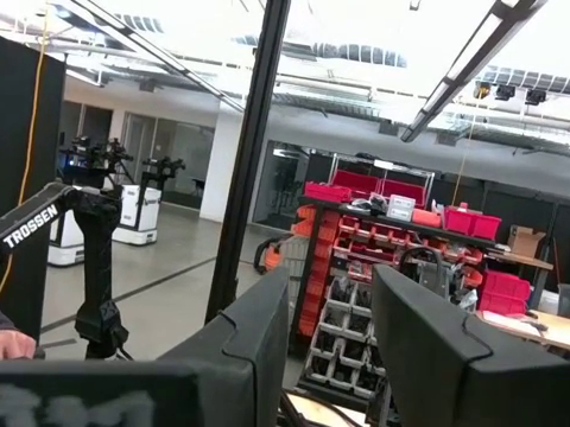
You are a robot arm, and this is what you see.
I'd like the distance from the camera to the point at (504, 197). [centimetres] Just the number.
421.8
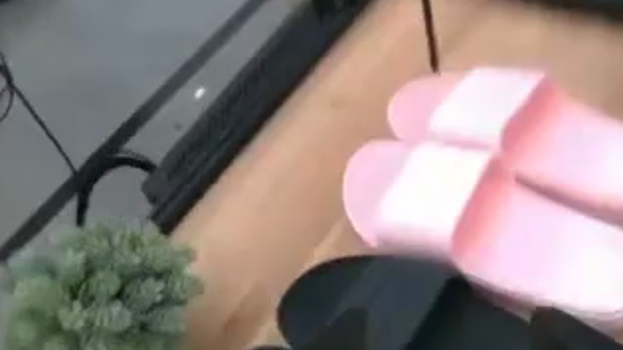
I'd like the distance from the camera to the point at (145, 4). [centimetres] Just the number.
247.3
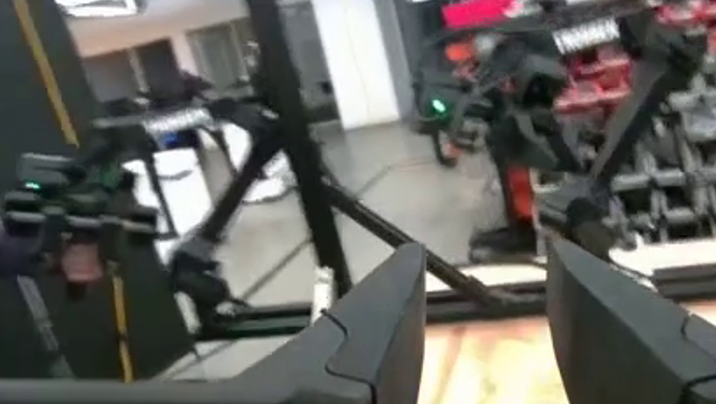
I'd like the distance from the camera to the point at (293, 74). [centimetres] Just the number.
77.4
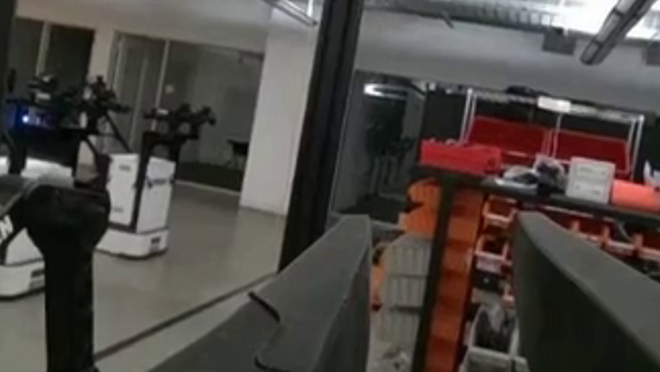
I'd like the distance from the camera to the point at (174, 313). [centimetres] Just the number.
386.8
